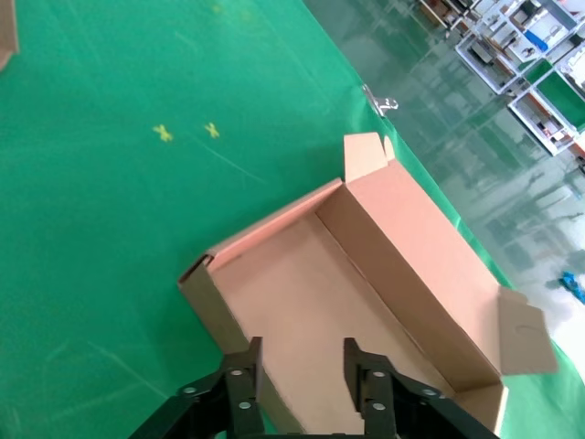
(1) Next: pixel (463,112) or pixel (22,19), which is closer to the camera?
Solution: Pixel (22,19).
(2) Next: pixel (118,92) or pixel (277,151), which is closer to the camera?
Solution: Pixel (118,92).
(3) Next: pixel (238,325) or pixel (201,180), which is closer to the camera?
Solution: Pixel (238,325).
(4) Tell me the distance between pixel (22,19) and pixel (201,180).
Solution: 20.2 cm.
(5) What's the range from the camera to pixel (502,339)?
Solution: 36.4 cm.
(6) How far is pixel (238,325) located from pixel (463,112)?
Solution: 387.5 cm.
